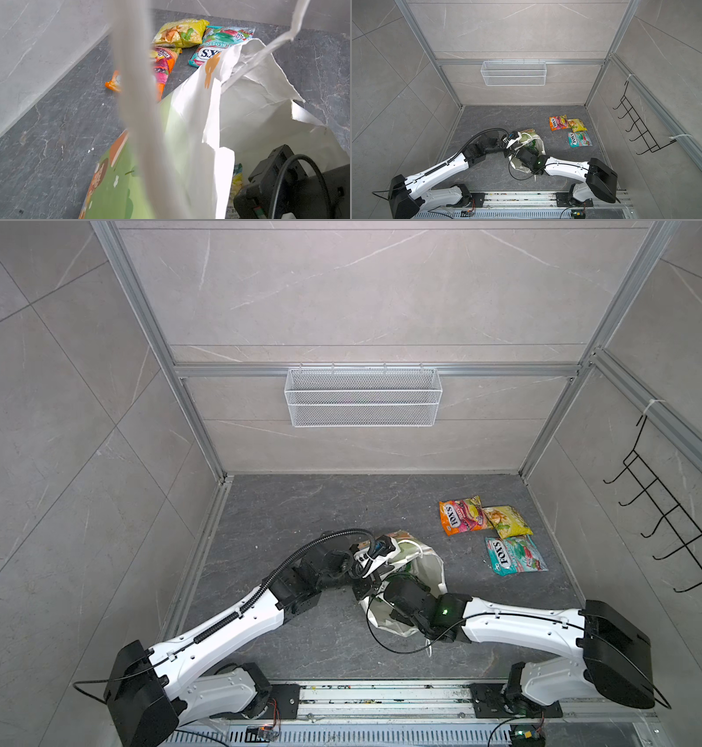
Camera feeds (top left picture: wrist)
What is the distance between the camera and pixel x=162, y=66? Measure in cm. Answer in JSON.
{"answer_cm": 51.3}
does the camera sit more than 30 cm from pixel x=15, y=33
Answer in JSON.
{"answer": true}
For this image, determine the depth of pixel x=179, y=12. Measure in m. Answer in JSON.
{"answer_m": 0.702}
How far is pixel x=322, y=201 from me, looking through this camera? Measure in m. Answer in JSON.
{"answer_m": 0.118}
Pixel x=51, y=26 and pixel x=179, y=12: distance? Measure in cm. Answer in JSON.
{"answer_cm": 33.8}
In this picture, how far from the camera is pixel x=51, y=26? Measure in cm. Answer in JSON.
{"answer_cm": 60.9}
